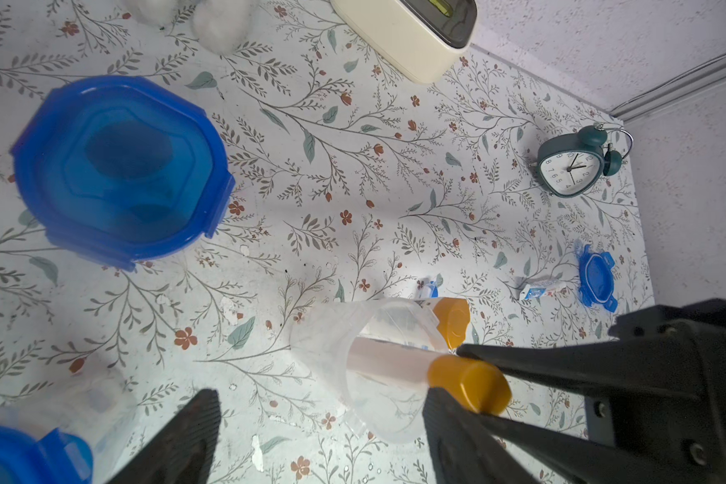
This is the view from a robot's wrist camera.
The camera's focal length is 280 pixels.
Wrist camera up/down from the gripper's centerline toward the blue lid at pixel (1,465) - Down
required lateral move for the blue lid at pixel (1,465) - Left
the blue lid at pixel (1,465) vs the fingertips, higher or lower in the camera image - Lower
